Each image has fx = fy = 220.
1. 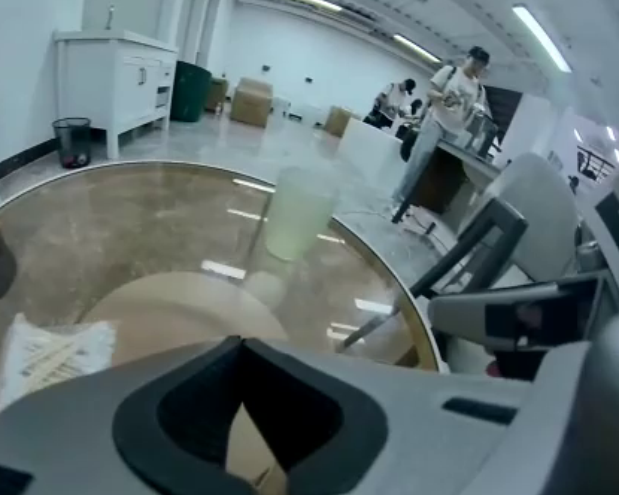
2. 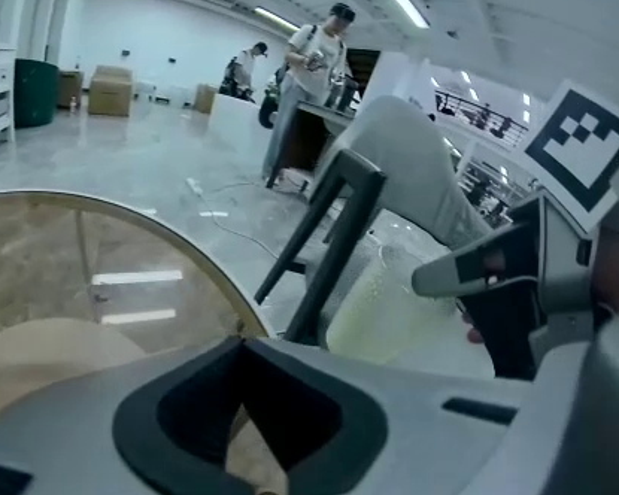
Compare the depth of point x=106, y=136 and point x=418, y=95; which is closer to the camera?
Point x=106, y=136, by the look of it.
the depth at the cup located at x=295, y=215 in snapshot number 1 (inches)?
I'd estimate 9.6 inches.
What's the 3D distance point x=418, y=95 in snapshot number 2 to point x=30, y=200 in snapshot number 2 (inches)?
216.7 inches
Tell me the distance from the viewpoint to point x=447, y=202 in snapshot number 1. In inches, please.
Roughly 73.8 inches from the viewpoint.
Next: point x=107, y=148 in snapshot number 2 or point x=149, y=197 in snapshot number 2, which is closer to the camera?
The closer one is point x=149, y=197 in snapshot number 2.
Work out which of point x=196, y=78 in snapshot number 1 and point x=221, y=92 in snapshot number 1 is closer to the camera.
Point x=196, y=78 in snapshot number 1, I think.
